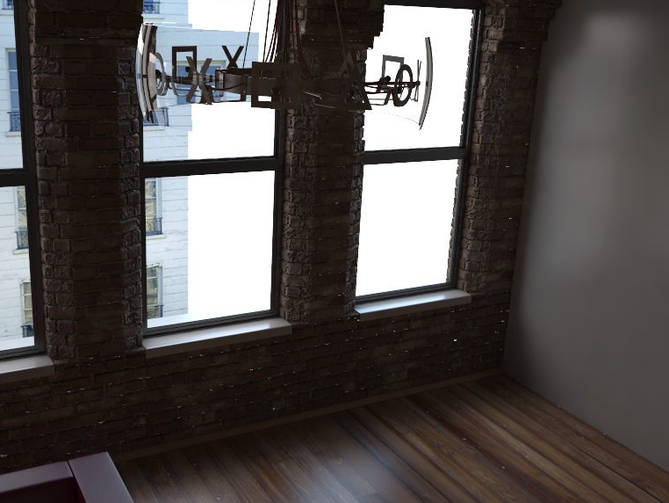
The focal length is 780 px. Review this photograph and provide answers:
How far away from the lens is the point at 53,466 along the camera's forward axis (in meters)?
3.47

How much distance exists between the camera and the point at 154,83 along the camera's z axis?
6.15 feet

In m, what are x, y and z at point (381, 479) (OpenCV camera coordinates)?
(0.27, 1.33, 4.58)

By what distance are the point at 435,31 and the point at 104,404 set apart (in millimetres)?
3135

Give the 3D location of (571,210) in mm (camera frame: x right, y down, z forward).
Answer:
(1594, -276, 5293)

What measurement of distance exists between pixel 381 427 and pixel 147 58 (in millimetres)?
3724

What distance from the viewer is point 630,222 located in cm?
489

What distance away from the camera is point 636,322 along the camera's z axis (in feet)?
16.2

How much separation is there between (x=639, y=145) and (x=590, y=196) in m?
0.50

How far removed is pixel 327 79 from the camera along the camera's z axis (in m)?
1.76

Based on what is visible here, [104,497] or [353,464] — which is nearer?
[104,497]

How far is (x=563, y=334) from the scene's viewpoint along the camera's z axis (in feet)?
18.0

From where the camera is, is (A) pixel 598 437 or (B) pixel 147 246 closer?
(B) pixel 147 246

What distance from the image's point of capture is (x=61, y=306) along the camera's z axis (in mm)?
4212

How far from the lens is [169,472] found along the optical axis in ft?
14.8

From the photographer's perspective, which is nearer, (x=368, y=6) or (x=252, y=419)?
(x=368, y=6)

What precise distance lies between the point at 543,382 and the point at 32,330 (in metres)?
3.53

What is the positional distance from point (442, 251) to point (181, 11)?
8.29 ft

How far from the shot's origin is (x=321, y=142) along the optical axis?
4.70 m

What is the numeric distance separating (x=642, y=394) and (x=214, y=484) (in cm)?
270

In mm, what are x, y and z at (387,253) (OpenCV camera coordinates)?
(367, 15, 5406)

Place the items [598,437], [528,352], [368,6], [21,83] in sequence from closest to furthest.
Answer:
[21,83] < [368,6] < [598,437] < [528,352]

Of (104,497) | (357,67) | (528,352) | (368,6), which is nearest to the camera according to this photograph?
(357,67)
